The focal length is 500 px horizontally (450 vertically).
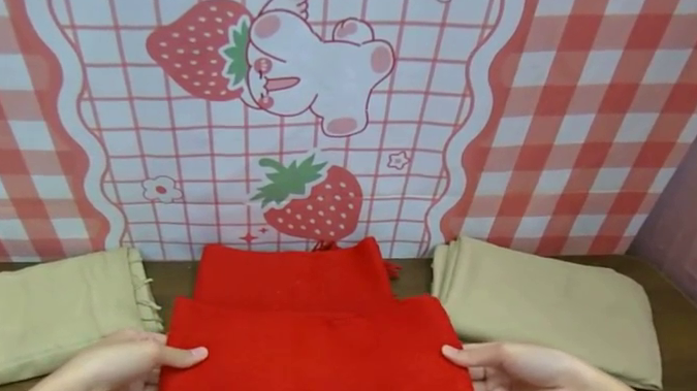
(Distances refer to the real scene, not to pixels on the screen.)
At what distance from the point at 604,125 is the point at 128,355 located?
592 mm

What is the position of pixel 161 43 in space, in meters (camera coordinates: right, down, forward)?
(-0.181, -0.163, 0.483)

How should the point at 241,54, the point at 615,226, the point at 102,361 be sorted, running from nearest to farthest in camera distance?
the point at 102,361 → the point at 241,54 → the point at 615,226

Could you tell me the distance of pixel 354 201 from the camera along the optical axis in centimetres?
66.1

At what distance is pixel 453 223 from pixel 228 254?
0.305 metres

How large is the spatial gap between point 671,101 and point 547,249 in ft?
0.794

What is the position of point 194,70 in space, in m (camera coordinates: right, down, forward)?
(-0.158, -0.141, 0.511)

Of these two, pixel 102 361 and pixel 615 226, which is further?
pixel 615 226

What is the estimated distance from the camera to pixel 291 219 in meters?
0.653

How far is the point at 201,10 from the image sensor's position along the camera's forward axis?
480 millimetres

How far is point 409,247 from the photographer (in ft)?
2.350

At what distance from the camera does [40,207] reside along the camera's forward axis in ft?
1.904

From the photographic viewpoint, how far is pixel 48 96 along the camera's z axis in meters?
0.492

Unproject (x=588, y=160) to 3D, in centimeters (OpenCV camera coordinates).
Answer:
(29.2, -4.5, 67.3)

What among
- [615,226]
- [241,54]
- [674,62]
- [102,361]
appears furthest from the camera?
[615,226]

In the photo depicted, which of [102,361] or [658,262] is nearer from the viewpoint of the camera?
[102,361]

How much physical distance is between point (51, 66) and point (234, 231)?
0.298 m

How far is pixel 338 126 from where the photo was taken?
1.943ft

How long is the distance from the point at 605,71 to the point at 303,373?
48.4 cm

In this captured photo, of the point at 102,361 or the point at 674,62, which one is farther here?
the point at 674,62

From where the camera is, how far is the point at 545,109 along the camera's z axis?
0.616m

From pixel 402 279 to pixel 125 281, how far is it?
1.196ft

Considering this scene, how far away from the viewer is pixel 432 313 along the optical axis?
479 millimetres
